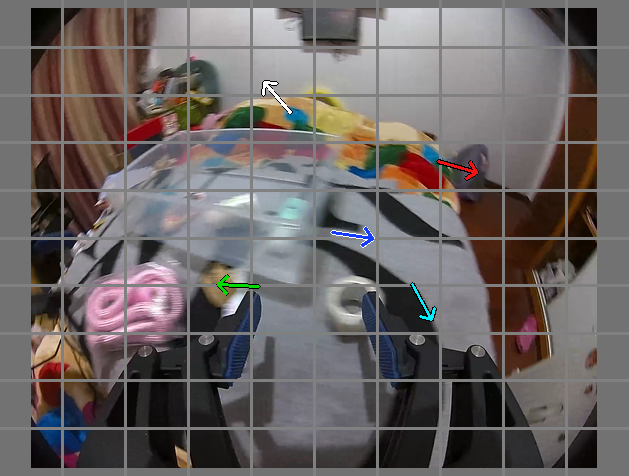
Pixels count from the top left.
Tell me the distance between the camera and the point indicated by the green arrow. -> Approx. 6.2 in.
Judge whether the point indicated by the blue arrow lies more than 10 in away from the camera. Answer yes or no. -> No.
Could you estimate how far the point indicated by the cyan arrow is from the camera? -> Approx. 5.9 in.
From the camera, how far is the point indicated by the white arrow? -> Approx. 53.2 in.
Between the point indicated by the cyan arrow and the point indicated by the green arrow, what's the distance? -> Approx. 6.8 in.
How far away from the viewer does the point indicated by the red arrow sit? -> Approx. 45.8 in.
